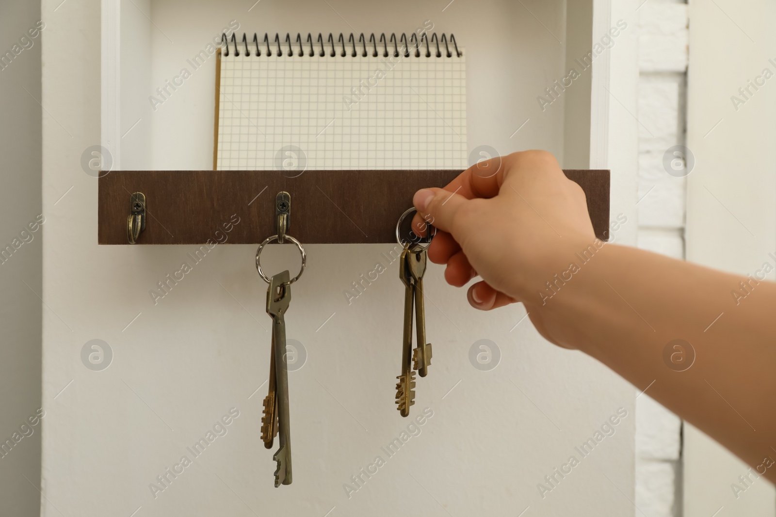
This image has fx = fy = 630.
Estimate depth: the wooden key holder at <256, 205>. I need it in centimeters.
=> 35.8 cm
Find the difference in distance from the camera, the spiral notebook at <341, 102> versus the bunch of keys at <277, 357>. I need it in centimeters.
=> 5.7 cm
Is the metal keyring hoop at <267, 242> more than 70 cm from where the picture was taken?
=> no
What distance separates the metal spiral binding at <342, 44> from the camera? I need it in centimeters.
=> 40.2 cm
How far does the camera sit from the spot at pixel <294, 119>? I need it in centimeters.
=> 40.1 cm
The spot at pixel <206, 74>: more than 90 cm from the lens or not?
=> no
